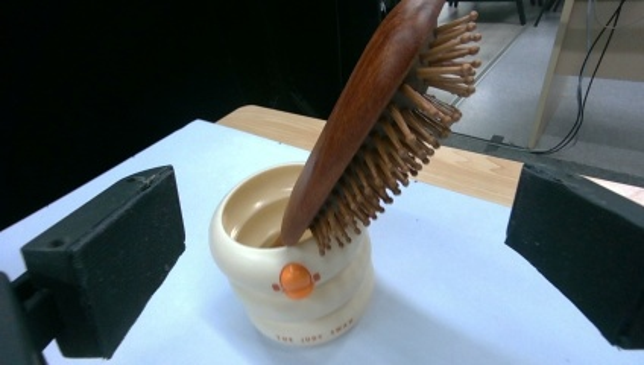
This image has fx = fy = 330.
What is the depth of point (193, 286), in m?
0.293
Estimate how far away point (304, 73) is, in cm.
134.7
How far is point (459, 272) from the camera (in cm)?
26.1
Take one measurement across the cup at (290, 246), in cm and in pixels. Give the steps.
Actual span ≈ 12.5 cm
Edges: (249, 177), (342, 332)
Span in the image = √((342 - 249)² + (332 - 177)²) = 181 px
